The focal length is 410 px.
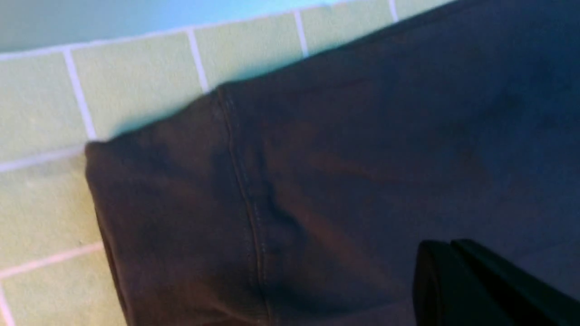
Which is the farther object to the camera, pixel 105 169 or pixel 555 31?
pixel 555 31

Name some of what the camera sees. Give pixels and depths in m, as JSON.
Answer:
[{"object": "tablecloth", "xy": [136, 81], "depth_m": 0.165}, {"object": "shirt", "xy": [316, 158], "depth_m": 0.185}]

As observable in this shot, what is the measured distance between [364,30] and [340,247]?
0.344 feet

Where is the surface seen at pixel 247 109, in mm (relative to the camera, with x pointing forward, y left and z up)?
(173, 19, 25)

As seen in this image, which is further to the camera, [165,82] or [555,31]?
[555,31]

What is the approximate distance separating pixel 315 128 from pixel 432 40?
8.1cm

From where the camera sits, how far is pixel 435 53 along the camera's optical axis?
0.684ft

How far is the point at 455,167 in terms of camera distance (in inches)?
8.33

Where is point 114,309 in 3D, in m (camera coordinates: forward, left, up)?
(0.166, 0.071, -0.057)

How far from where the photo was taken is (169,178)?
0.168 metres

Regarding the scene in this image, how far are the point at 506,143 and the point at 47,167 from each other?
21.9 cm

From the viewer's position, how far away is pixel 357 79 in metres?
0.193

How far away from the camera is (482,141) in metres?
0.218

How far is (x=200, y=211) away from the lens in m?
0.172

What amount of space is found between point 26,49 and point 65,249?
7.7 centimetres

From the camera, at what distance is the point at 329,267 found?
19.1cm

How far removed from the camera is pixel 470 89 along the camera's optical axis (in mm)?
215
